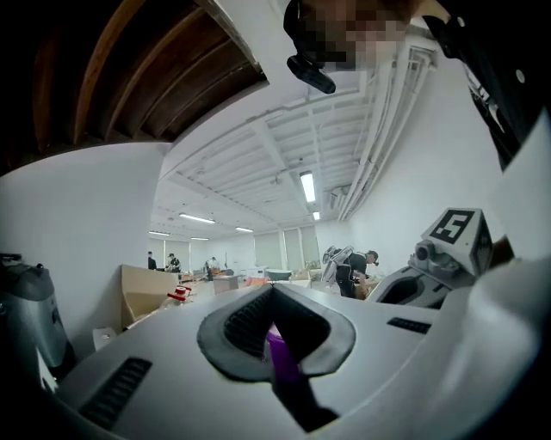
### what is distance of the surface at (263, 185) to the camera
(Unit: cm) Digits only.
268.8

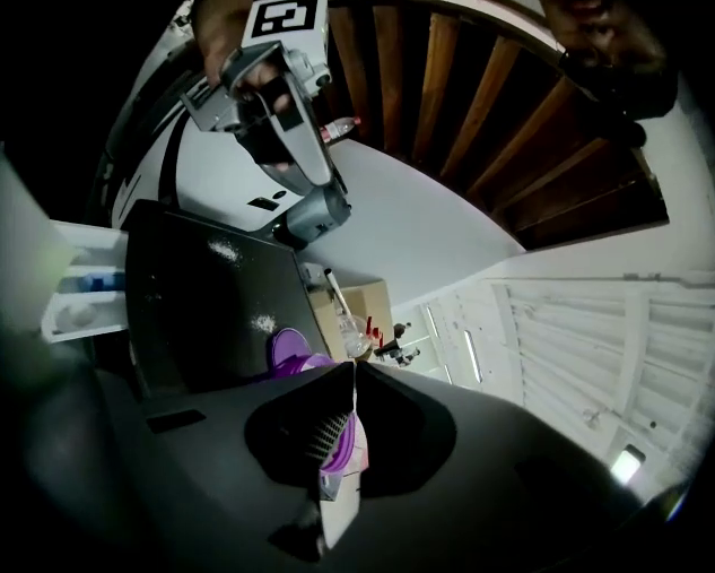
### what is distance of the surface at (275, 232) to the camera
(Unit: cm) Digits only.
102.9

